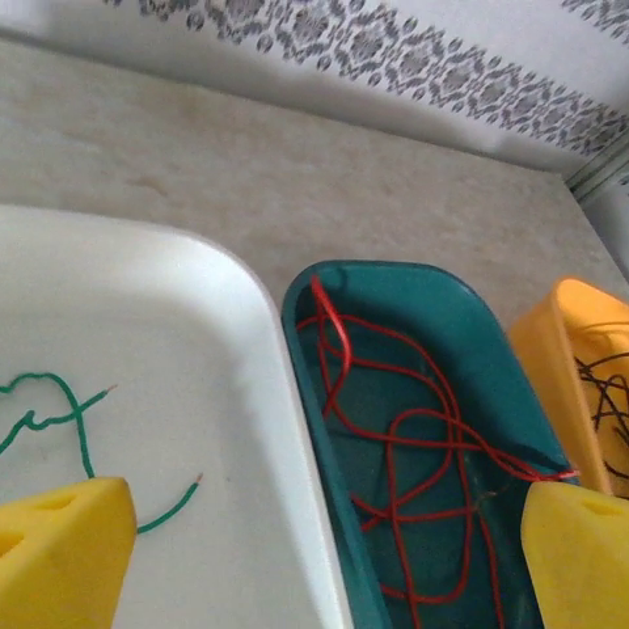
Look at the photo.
[request] Would turning the camera left reduce the error in centring the white tray seen at (110, 302)?
Options: no | yes
[reply] yes
[request] Is the orange tray seen at (541, 354) neither right of the centre nor in the exact middle of the photo?
Options: no | yes
[reply] no
